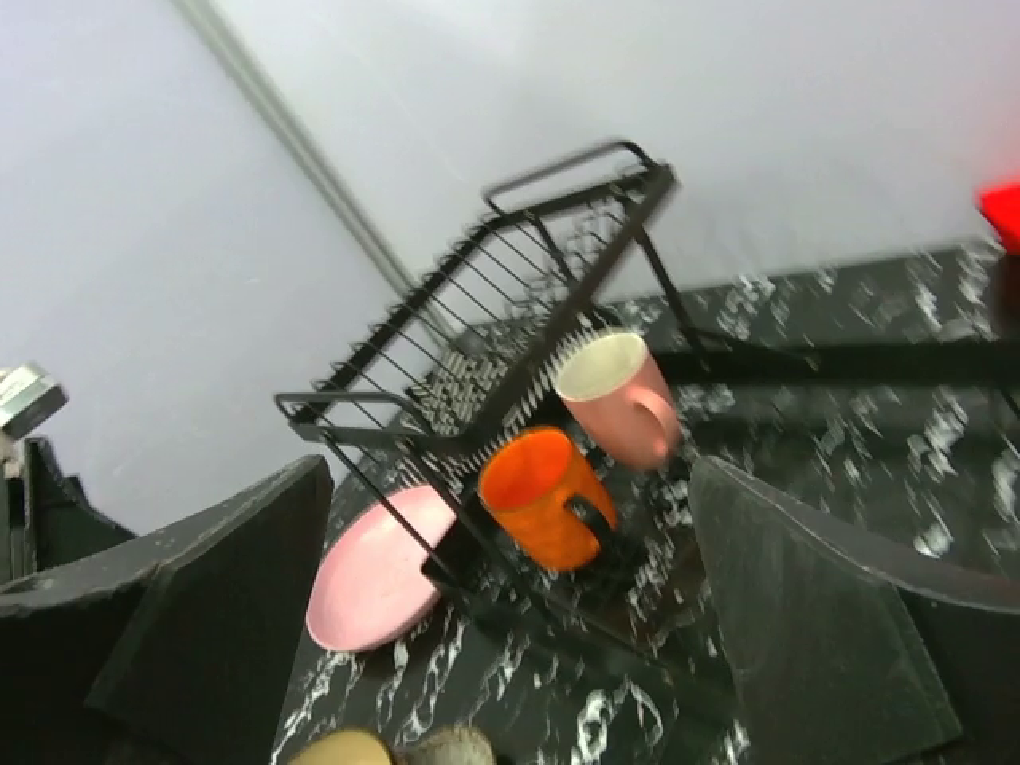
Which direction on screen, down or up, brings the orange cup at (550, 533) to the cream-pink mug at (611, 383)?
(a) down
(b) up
b
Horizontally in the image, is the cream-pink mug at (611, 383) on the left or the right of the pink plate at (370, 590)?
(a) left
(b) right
b
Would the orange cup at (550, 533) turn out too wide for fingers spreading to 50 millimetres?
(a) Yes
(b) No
a
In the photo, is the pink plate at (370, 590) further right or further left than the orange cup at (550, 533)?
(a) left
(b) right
a
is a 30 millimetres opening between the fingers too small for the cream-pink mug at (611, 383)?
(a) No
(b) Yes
b
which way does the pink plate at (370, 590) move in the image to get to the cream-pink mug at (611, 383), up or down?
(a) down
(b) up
b
